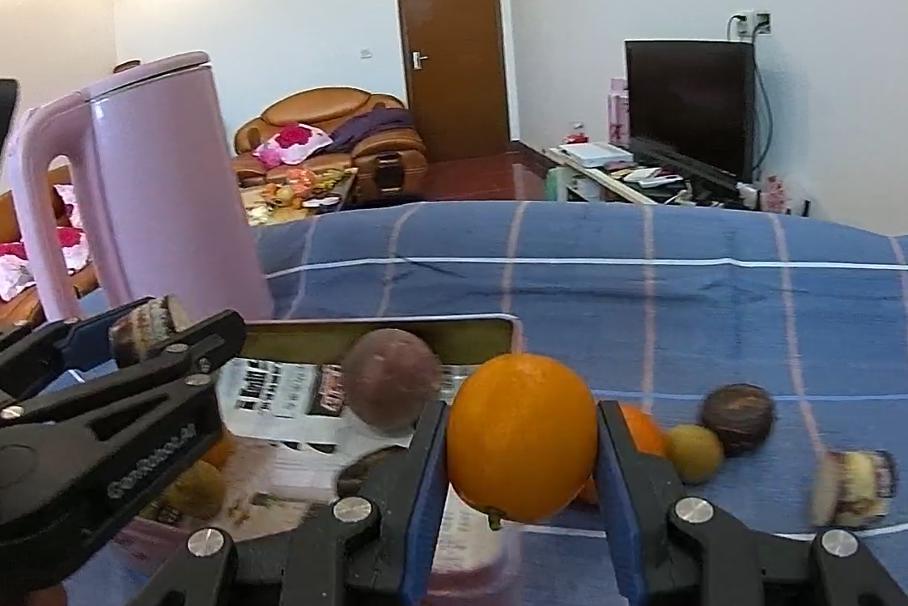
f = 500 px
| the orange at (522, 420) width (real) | 32 mm. |
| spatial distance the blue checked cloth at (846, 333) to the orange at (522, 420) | 256 mm. |
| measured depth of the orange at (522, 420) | 99 mm. |
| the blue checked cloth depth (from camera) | 257 mm. |
